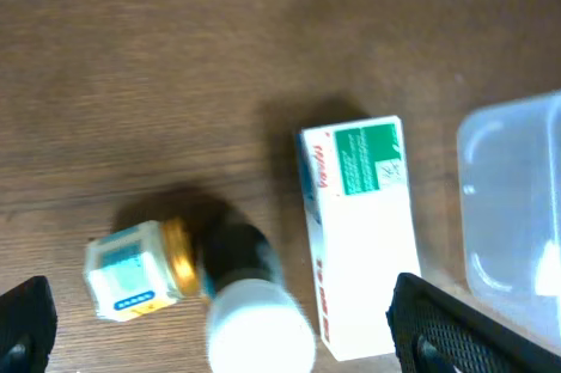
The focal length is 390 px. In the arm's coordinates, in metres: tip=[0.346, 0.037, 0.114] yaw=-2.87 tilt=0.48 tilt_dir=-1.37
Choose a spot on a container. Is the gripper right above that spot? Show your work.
Container: at (534, 139)
Spot straight below the gripper: (217, 244)
Offset right in the picture ≈ 0.142 m
Offset up in the picture ≈ 0.045 m
Picture right, in the arm's axes = (cos(yaw), sin(yaw)) = (cos(-2.87), sin(-2.87)) = (-0.963, -0.268)
Picture up, in the arm's axes = (-sin(yaw), cos(yaw)) = (0.268, -0.963)
Move = offset right * picture right + offset up * picture up = 0.142 * (-0.963, -0.268) + 0.045 * (0.268, -0.963) = (-0.125, -0.081) m
Goal = tip + move = (0.346, 0.037) + (-0.125, -0.081) = (0.221, -0.044) m
Length of the move = sqrt((-0.125)^2 + (-0.081)^2) = 0.149 m
Lined up (within 0.02 m)? 0.149 >= 0.02, so no
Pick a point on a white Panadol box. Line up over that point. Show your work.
White Panadol box: at (353, 173)
Spot straight below the gripper: (217, 244)
Offset right in the picture ≈ 0.069 m
Offset up in the picture ≈ 0.028 m
Picture right, in the arm's axes = (cos(yaw), sin(yaw)) = (cos(-2.87), sin(-2.87)) = (-0.963, -0.268)
Picture up, in the arm's axes = (-sin(yaw), cos(yaw)) = (0.268, -0.963)
Move = offset right * picture right + offset up * picture up = 0.069 * (-0.963, -0.268) + 0.028 * (0.268, -0.963) = (-0.059, -0.045) m
Goal = tip + move = (0.346, 0.037) + (-0.059, -0.045) = (0.287, -0.008) m
Length of the move = sqrt((-0.059)^2 + (-0.045)^2) = 0.074 m
Lined up before the move (within 0.02 m)? 0.074 >= 0.02, so no
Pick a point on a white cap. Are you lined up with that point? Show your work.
White cap: at (261, 337)
Spot straight below the gripper: (217, 244)
Offset right in the picture ≈ 0.012 m
Offset up in the picture ≈ -0.017 m
Picture right, in the arm's axes = (cos(yaw), sin(yaw)) = (cos(-2.87), sin(-2.87)) = (-0.963, -0.268)
Picture up, in the arm's axes = (-sin(yaw), cos(yaw)) = (0.268, -0.963)
Move = offset right * picture right + offset up * picture up = 0.012 * (-0.963, -0.268) + (-0.017) * (0.268, -0.963) = (-0.016, 0.013) m
Goal = tip + move = (0.346, 0.037) + (-0.016, 0.013) = (0.330, 0.050) m
Length of the move = sqrt((-0.016)^2 + 0.013^2) = 0.021 m
Lined up (within 0.02 m)? 0.021 >= 0.02, so no
